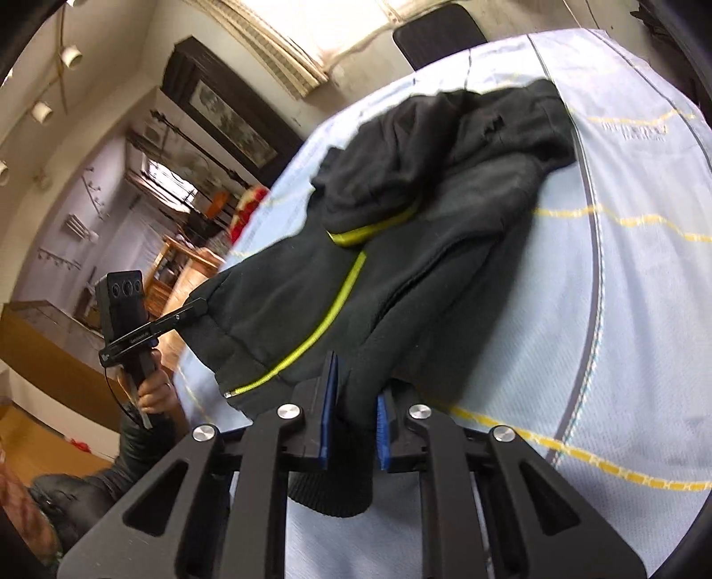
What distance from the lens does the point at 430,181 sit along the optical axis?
0.812 feet

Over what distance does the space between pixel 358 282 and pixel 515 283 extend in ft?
0.457

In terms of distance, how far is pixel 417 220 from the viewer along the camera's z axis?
240 millimetres

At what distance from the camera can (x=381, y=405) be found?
8.9cm

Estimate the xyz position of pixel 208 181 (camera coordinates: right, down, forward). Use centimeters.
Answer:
(-148.3, -113.1, 237.1)

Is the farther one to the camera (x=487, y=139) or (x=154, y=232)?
(x=154, y=232)

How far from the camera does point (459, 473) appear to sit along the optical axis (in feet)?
0.173

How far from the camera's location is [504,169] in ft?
0.604

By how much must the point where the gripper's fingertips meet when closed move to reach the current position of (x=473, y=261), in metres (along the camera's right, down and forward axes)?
(0.064, -0.053, 0.009)

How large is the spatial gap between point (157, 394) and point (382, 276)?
1.081 ft

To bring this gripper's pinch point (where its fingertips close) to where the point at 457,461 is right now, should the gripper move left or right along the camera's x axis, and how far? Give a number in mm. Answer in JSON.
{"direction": "right", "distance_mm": 25}

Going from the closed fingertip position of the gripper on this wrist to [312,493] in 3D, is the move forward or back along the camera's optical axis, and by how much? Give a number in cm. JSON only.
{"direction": "back", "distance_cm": 4.4}

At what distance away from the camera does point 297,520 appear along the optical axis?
0.511 feet

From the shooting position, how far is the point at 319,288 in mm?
275

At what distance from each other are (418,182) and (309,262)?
15.0cm

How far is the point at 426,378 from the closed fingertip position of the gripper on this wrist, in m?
0.060

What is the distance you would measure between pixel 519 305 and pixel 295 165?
2.435 ft

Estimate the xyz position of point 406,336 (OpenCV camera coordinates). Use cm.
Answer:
(2.2, 1.8, 11.2)

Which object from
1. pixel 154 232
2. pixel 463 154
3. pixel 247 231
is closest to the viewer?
pixel 463 154

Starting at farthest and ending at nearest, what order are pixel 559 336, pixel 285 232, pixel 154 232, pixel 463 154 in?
pixel 154 232 → pixel 285 232 → pixel 463 154 → pixel 559 336

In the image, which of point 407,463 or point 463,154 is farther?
point 463,154

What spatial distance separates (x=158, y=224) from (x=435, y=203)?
16.295ft

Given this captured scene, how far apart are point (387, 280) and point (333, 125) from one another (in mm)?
706

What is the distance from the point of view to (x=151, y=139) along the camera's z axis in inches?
83.20

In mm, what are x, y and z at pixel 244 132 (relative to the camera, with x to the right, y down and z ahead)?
(-801, -1174, 1655)

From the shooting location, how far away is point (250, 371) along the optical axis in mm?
227
